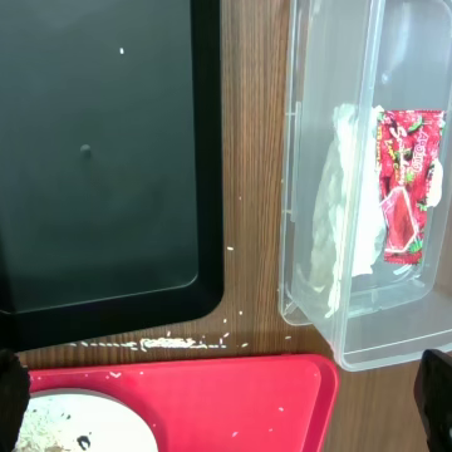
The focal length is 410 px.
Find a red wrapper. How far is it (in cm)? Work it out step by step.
Position in the image: (409, 127)
Opposite edges: (410, 111), (410, 263)
Size in the image = 263 - 111 = 152 px
Actual size ≈ 12.8 cm
Distance = focal length × actual size / size in the image = 410 × 12.8 / 152 = 34.5 cm
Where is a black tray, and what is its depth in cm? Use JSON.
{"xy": [65, 119], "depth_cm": 28.7}
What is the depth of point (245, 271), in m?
0.375
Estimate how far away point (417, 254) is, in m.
0.353
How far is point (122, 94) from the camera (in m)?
0.293
